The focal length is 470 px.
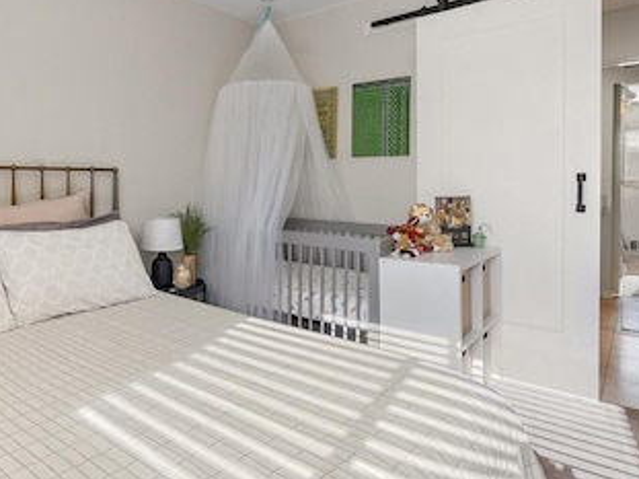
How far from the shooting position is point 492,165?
10.2 feet

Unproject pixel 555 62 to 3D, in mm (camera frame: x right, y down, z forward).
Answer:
(1329, -1044, 2842)

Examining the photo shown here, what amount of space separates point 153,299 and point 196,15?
2.27m

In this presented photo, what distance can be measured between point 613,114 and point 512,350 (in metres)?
3.29

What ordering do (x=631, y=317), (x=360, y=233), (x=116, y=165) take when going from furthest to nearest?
(x=631, y=317) → (x=360, y=233) → (x=116, y=165)

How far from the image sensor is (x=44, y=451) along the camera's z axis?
1.03m

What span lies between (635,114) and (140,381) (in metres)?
8.11

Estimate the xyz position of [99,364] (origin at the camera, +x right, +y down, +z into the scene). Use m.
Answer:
(-0.74, 0.41, 1.50)

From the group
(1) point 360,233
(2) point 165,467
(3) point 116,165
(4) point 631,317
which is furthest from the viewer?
(4) point 631,317

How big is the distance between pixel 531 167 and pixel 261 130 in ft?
5.44

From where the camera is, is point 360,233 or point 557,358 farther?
point 360,233

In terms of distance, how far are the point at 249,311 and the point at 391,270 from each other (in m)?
0.95

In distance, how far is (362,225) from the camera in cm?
373

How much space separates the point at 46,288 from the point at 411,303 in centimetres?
180

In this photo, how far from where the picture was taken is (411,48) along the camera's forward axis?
3.38 metres

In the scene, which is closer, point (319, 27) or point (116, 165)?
point (116, 165)

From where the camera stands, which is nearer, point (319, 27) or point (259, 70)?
point (259, 70)

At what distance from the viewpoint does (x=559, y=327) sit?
3.04 m

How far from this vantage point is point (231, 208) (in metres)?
3.04

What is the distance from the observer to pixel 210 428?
46.6 inches

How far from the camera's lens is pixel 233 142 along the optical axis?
10.0 feet

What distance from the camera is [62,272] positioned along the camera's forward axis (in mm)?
1986

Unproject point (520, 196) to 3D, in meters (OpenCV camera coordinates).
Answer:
(1.19, -0.29, 3.05)
